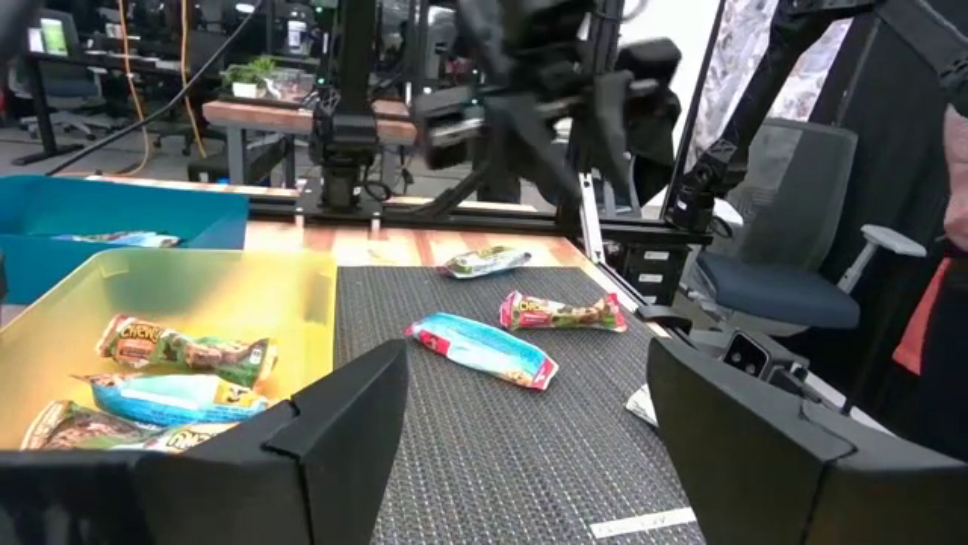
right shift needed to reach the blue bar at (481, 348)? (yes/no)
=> No
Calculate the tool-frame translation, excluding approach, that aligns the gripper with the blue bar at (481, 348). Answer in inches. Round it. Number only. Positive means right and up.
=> (-1, -6)
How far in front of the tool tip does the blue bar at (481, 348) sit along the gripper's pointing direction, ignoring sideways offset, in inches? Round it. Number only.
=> 11
